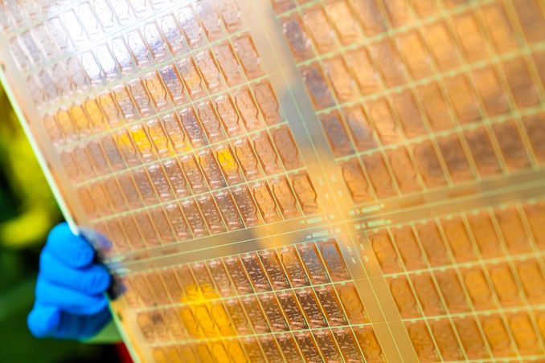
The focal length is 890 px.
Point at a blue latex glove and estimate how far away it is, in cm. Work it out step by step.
Position in the image: (69, 289)
Opposite edges: (67, 224), (69, 338)
Span in the image = sqrt((69 - 67)^2 + (338 - 224)^2) = 114 px
Physical span ≈ 9.5 cm
Distance = focal length * physical span / span in the image = 890 * 9.5 / 114 = 74.2 cm
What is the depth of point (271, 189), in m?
0.61
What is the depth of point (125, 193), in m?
0.67
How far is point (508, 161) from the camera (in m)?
0.54
